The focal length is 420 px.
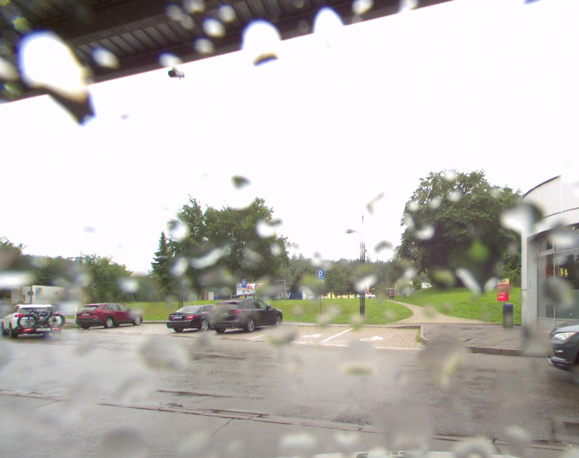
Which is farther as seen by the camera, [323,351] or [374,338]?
[374,338]

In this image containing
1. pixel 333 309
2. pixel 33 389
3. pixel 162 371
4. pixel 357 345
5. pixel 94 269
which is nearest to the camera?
pixel 33 389

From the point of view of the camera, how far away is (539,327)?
46.8 feet

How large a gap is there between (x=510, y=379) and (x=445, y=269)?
42.8 meters

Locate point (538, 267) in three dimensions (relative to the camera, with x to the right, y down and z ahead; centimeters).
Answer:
(978, 137, 1495)

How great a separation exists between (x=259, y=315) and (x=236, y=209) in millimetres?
43884

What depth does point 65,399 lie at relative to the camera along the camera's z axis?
7.02 m

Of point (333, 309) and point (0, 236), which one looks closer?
point (333, 309)

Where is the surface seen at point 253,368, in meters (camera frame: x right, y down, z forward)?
(-0.75, 3.00, 9.22)

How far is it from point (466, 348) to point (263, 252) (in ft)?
150

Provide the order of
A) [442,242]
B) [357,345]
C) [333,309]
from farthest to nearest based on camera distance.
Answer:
[442,242]
[333,309]
[357,345]

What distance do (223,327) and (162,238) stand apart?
111 ft

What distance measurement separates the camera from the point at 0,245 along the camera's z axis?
71945mm

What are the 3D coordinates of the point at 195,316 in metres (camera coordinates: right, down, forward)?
(-4.65, 4.54, 22.90)

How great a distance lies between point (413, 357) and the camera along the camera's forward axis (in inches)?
385

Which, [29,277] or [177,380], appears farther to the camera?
[29,277]

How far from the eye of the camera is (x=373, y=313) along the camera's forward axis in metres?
24.8

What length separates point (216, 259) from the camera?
179 ft

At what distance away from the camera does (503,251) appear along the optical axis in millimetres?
36723

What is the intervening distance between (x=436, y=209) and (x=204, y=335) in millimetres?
29066

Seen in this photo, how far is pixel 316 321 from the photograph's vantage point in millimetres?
24920

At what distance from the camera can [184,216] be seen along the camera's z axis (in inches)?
2270

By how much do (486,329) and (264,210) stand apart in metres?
41.9
